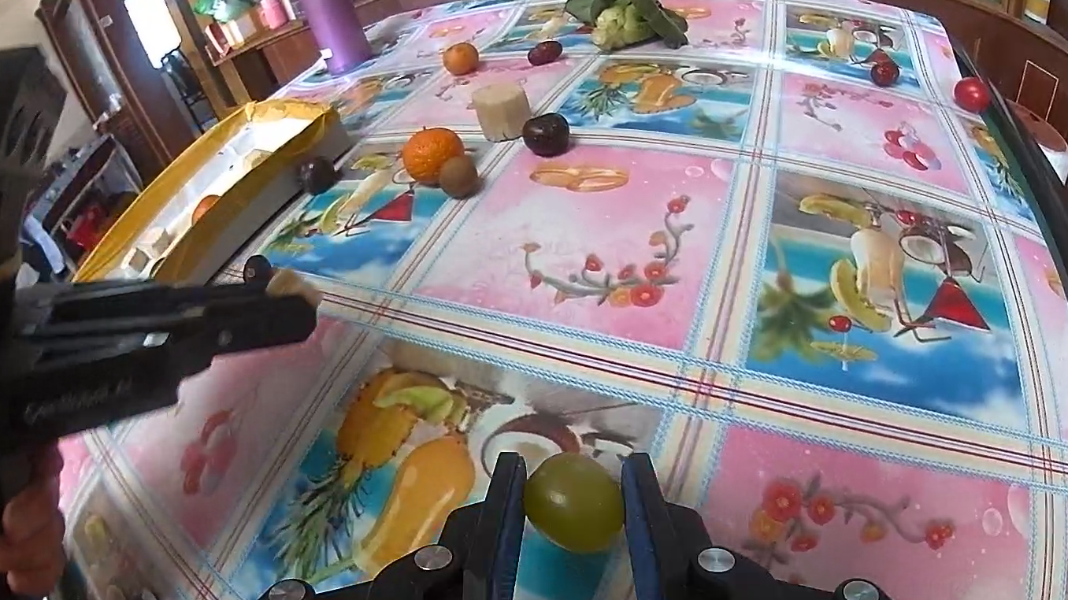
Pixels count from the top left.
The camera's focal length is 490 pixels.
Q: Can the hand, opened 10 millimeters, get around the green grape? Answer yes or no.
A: No
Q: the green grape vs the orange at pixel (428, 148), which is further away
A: The orange
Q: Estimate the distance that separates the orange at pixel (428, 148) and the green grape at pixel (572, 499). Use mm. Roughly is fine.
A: 210 millimeters
